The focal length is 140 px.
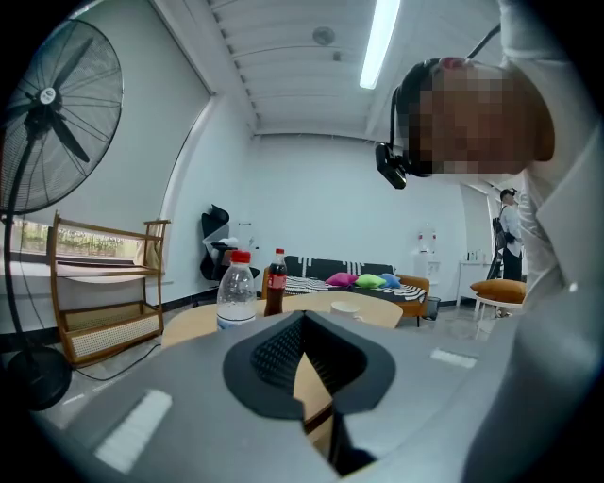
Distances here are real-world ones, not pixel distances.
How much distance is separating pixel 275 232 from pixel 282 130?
174.7 cm

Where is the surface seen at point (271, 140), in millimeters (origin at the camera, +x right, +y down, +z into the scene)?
(-559, -1792, 2191)

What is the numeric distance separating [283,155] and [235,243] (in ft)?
5.550

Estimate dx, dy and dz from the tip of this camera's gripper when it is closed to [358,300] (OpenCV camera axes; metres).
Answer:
(0.307, 0.288, 0.636)

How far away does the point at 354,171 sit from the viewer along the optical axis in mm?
2043

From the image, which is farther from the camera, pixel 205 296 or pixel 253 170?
pixel 253 170

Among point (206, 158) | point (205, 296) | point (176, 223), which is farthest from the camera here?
point (205, 296)

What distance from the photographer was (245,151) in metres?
2.052

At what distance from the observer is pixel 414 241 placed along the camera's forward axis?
6.157 feet

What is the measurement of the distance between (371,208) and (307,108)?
6.188 ft

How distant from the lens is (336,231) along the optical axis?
1.971m

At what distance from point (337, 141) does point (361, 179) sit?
836mm

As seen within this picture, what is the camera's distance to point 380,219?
1.949 m

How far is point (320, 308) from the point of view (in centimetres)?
63.9

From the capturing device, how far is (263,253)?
199.9 cm

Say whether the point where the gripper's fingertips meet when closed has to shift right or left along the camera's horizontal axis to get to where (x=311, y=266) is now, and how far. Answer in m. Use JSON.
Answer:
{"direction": "right", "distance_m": 0.113}

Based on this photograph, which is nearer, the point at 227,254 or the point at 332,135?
the point at 227,254

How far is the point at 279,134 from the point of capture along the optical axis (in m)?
2.197

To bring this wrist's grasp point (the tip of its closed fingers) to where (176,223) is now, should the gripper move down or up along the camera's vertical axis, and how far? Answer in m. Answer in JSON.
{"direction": "up", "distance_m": 0.213}

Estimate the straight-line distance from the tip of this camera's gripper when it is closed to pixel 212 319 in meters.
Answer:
0.496

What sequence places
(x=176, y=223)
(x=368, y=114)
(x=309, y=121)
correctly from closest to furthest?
(x=176, y=223)
(x=368, y=114)
(x=309, y=121)

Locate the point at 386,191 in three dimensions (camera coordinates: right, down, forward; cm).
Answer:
(131.3, -78.2, 198.2)

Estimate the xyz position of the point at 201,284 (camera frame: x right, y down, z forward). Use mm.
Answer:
(-1162, 504, 1396)

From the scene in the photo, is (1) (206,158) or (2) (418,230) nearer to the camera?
(1) (206,158)

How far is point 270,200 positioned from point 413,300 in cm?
218.0

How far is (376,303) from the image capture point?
701mm

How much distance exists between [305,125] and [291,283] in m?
2.435
